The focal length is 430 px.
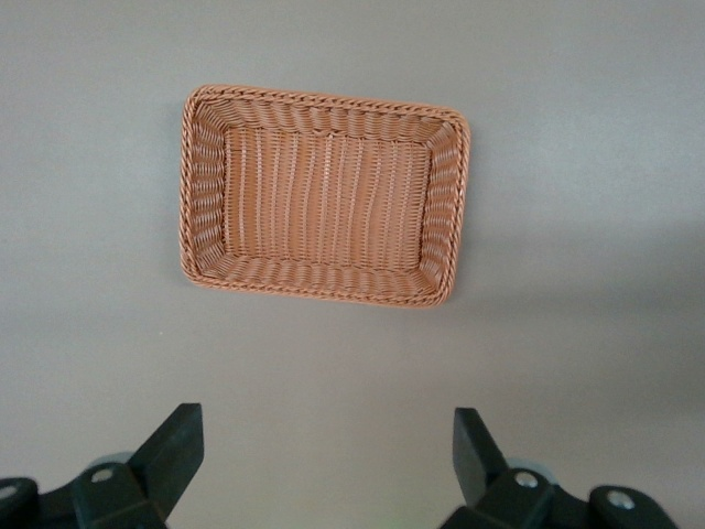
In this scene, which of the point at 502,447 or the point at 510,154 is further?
the point at 502,447

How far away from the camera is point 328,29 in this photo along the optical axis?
54.1 centimetres

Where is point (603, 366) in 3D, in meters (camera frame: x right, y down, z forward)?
(0.363, 0.143, 0.623)

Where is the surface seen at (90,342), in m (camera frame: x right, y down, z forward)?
(-0.383, 0.105, 0.611)

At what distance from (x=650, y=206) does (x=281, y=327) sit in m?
0.539

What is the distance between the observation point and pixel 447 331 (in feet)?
2.008

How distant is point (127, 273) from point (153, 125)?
207 millimetres

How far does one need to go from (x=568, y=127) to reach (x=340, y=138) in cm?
30.3

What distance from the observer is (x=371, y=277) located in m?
0.572

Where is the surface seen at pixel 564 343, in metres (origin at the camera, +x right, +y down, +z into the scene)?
(0.303, 0.108, 0.618)

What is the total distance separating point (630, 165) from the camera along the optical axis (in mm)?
572

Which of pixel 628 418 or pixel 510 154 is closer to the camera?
pixel 510 154

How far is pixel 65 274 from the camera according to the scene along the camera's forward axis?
23.38 inches

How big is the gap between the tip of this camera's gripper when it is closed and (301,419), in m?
0.501

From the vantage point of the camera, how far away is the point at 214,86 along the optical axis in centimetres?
49.6

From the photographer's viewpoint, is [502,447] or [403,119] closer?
[403,119]

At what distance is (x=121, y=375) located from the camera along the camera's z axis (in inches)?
24.41

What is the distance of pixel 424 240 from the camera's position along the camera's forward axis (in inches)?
22.73

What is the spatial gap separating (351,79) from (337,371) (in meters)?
0.401

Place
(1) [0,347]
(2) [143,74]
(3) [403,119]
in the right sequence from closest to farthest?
1. (3) [403,119]
2. (2) [143,74]
3. (1) [0,347]

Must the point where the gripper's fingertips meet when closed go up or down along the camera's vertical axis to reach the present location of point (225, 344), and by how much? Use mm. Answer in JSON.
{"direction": "down", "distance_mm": 46}

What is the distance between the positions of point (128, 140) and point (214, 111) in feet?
0.448

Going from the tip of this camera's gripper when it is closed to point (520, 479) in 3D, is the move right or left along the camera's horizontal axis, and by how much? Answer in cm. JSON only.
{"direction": "right", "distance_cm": 5.1}

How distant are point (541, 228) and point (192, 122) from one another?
473mm

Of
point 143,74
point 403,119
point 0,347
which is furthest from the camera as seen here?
point 0,347

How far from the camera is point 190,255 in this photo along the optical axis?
53.0 centimetres

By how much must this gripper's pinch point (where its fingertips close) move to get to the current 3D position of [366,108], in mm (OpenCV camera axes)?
(22, -252, 339)
